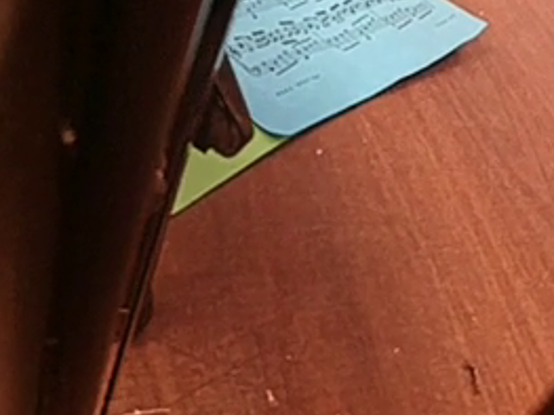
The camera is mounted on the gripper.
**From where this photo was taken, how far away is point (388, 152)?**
approx. 33.1 cm

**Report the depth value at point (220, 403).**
approx. 22.0 cm

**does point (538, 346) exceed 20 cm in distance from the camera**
yes

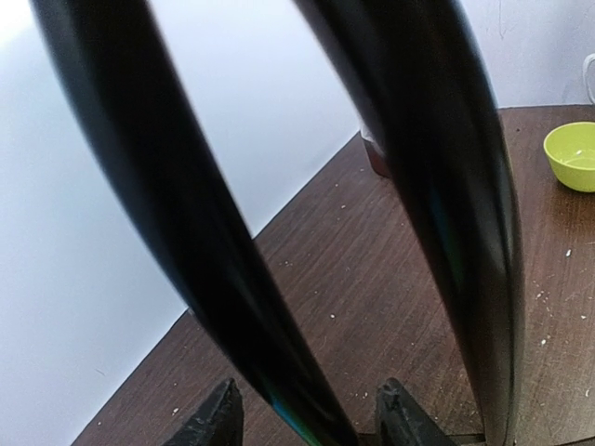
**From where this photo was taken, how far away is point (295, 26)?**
approx. 65.7 cm

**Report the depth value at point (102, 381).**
approx. 45.3 cm

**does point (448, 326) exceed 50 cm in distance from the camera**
no

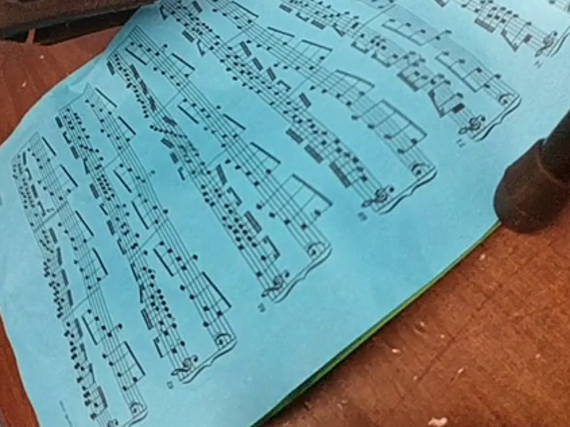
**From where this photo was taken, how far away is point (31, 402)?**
approx. 16.8 cm

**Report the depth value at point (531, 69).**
approx. 13.4 cm

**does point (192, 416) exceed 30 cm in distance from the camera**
no

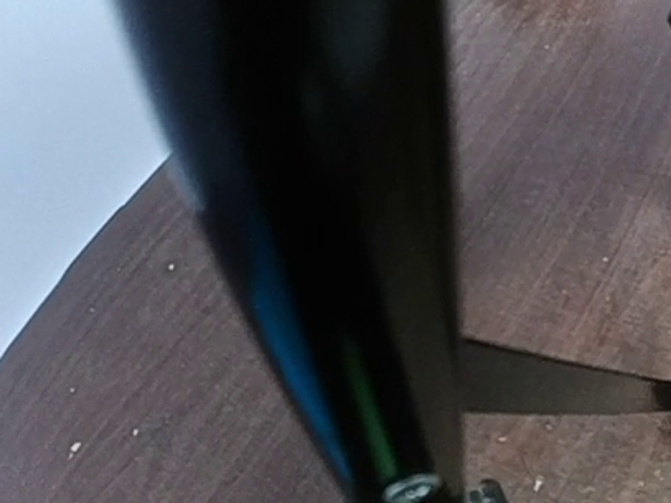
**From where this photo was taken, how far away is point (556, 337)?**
approx. 21.3 cm

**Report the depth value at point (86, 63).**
approx. 44.4 cm

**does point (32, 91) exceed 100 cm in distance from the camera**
no

